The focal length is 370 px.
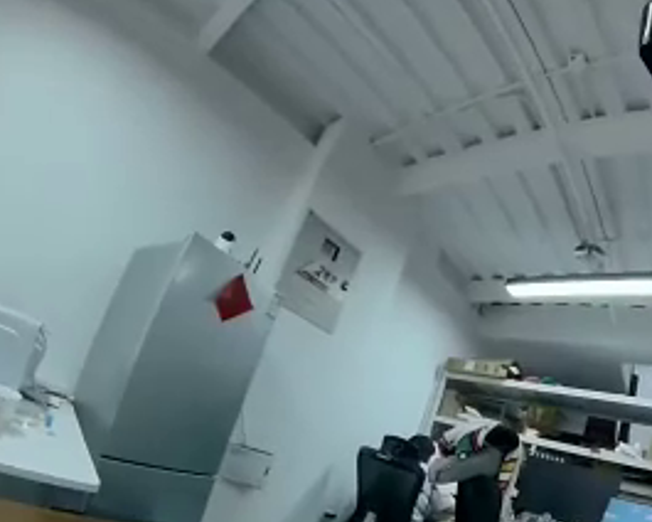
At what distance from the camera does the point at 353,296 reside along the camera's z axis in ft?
7.834

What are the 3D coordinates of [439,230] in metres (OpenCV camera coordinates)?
(1.004, -0.302, 3.339)

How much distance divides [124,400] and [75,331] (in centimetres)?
64.4

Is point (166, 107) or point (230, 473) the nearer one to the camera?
point (230, 473)

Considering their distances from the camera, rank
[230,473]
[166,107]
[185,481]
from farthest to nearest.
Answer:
[166,107] → [230,473] → [185,481]

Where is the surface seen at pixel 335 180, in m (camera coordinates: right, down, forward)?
(0.059, -0.505, 2.424)

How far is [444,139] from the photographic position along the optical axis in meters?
2.440

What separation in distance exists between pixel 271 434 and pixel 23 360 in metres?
1.387

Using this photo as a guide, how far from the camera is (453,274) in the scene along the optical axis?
361.6cm

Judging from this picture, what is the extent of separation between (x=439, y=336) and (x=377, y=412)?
42.10 inches

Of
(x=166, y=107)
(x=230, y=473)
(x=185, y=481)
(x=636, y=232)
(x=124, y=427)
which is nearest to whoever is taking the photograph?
(x=124, y=427)

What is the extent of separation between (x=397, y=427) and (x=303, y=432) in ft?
3.720

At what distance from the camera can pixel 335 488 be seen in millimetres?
2123

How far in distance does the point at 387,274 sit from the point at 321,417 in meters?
1.103

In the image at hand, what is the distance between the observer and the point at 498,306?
384.7cm

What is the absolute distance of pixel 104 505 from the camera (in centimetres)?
98.8

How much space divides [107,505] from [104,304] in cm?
93.0

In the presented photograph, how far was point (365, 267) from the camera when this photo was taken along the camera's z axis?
98.08 inches

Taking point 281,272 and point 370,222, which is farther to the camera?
point 370,222

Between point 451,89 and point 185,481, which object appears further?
point 451,89

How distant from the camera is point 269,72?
2.439 metres

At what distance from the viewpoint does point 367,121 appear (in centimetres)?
258.0

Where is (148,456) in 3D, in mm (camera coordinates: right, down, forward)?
(-657, 659, 1136)
